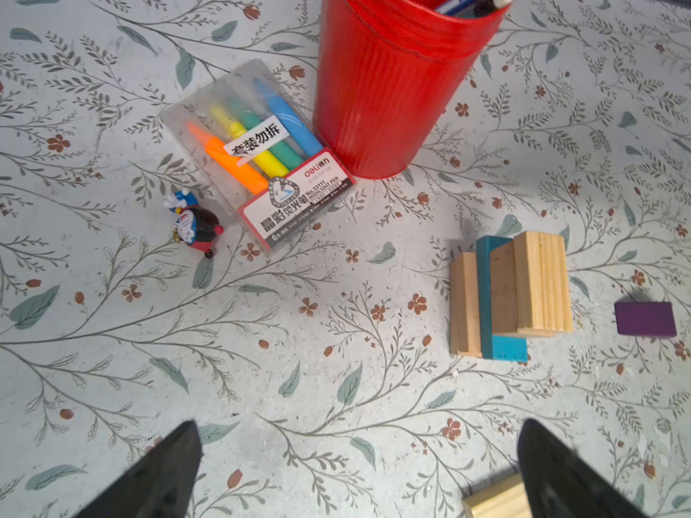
Query: Scanning the photo bottom row first and moving up, which gets encountered earlier, the red pencil cup at (398, 54) or the teal-blue block at (499, 347)?
Result: the teal-blue block
Query: Measuring the teal-blue block at (499, 347)'s sideways offset from the gripper along the camera's right-to-left axis, is it negative or positive?
Result: negative
